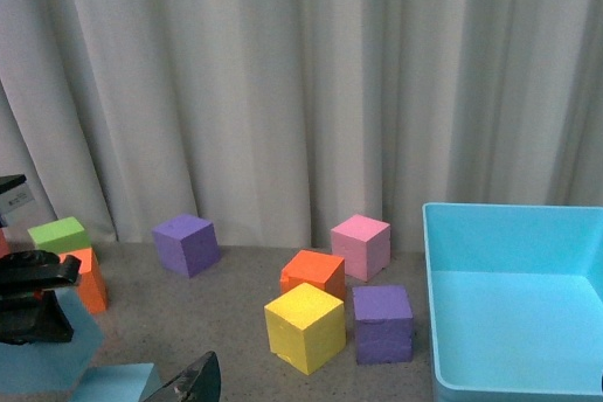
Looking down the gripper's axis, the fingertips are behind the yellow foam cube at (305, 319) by 29 centimetres.
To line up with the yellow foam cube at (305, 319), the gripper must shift left.
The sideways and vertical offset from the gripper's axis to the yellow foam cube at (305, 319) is 7 centimetres left and 21 centimetres down.
